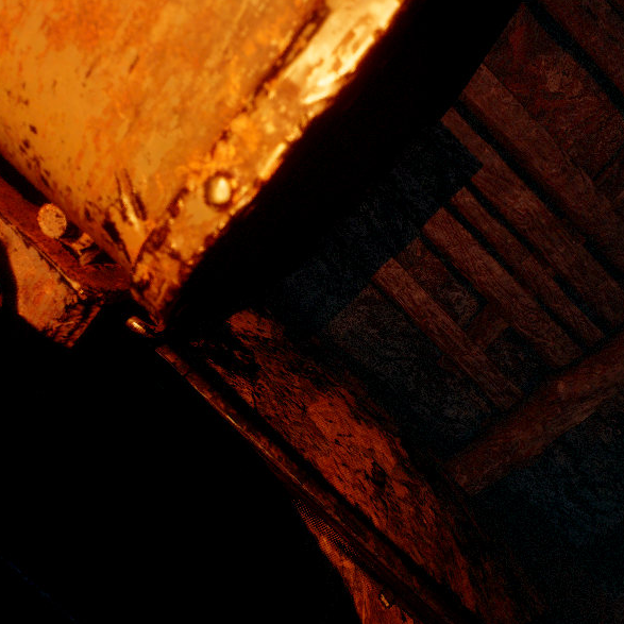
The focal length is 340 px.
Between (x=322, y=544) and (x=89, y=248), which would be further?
(x=322, y=544)

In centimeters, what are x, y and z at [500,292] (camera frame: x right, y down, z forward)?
(147, -15, 263)

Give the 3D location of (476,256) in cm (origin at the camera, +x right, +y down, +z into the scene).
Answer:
(127, -43, 260)

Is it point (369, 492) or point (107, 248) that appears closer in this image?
point (107, 248)

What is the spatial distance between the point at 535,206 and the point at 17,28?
2.92 metres

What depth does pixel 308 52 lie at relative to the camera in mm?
269

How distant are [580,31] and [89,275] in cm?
320

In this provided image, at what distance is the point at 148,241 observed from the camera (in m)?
0.33

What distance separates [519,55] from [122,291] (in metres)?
3.32

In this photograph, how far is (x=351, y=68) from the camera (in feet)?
0.87

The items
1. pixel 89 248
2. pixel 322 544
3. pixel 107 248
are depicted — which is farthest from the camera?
pixel 322 544

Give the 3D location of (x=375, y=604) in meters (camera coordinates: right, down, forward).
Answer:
(0.24, 1.10, 1.28)

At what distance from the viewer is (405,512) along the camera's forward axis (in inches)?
70.9

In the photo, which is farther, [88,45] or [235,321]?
[235,321]

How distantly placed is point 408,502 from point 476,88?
8.95 feet

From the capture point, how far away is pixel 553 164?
7.80 feet

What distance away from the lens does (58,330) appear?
0.69 meters

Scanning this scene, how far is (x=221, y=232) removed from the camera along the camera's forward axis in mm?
312

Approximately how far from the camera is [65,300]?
0.67m

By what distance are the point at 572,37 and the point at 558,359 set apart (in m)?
2.25

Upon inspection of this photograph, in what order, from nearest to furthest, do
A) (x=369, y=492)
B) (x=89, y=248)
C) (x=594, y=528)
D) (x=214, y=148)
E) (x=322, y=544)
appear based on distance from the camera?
(x=214, y=148), (x=89, y=248), (x=322, y=544), (x=369, y=492), (x=594, y=528)

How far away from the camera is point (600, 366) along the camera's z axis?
2.41 meters

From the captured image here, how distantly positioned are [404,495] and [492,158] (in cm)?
234
